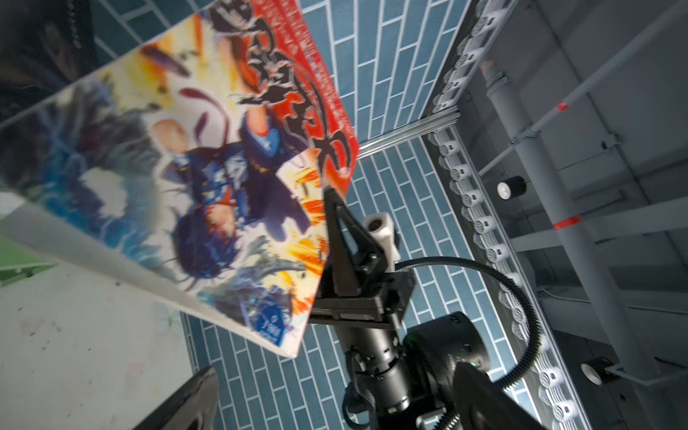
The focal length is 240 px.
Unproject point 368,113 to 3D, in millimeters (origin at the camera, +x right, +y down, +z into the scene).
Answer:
(82, -279, 613)

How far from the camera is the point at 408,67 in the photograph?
506 mm

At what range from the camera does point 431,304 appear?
67.4 centimetres

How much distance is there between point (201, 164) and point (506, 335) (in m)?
0.799

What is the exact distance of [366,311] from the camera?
16.6 centimetres

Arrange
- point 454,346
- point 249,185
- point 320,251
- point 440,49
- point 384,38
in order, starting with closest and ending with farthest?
point 249,185, point 320,251, point 454,346, point 384,38, point 440,49

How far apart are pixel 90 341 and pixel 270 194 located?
21.76 inches

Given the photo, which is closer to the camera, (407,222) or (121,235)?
(121,235)

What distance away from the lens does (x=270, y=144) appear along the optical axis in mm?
150

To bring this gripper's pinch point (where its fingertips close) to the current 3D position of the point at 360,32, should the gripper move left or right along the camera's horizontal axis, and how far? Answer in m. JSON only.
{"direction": "right", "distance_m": 0.040}

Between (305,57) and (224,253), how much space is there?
0.531ft

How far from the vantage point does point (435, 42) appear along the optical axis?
0.470 metres

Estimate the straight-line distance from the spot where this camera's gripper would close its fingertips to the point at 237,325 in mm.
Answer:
52

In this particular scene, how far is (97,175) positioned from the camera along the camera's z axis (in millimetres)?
80

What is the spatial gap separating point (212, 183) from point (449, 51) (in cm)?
59.2

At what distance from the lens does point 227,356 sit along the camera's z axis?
715 mm

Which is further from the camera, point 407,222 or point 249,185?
point 407,222

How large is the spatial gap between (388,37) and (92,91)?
0.469 m

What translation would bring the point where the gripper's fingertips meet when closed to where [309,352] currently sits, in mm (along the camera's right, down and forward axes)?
(-76, 279, 599)

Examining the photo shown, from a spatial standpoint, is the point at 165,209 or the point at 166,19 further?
the point at 166,19

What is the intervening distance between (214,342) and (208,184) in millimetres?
760

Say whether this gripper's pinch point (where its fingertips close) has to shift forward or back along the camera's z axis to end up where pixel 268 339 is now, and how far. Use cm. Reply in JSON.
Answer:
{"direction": "forward", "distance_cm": 3.3}

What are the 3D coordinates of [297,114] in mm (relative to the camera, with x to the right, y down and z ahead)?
(-28, -79, 176)

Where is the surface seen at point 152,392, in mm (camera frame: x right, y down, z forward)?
(-403, 330, 525)

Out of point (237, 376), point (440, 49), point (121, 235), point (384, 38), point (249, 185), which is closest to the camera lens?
point (121, 235)

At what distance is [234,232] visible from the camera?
0.121 meters

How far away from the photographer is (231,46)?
0.137 m
